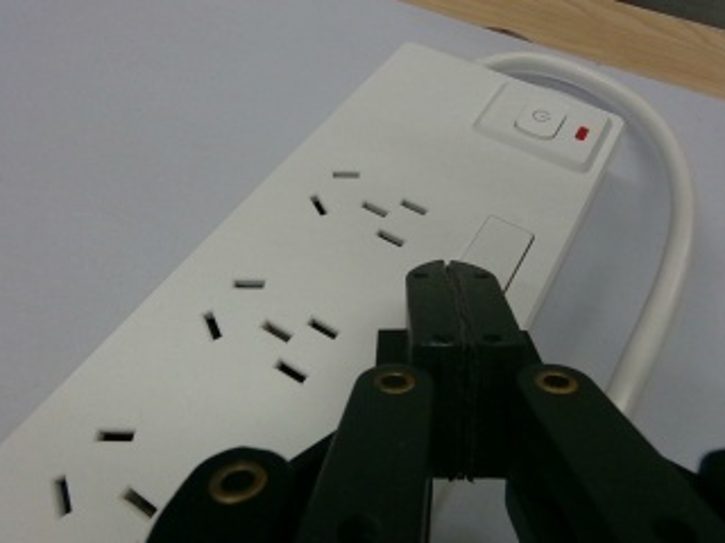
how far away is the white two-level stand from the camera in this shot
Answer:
No white two-level stand in view, so I can't say.
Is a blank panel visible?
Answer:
yes
